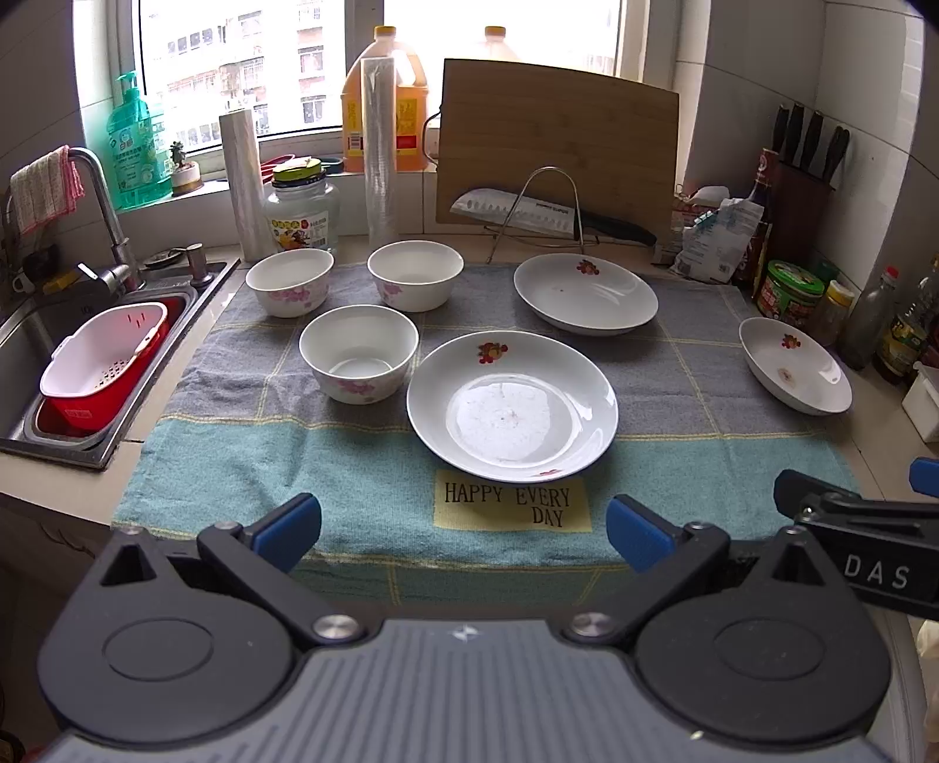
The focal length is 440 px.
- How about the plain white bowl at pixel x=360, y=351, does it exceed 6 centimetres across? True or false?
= True.
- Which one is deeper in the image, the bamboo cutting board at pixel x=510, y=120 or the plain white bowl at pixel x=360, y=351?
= bamboo cutting board
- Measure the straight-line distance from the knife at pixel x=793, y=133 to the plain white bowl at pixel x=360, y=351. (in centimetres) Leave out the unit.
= 77.9
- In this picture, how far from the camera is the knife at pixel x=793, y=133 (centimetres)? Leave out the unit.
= 48.5
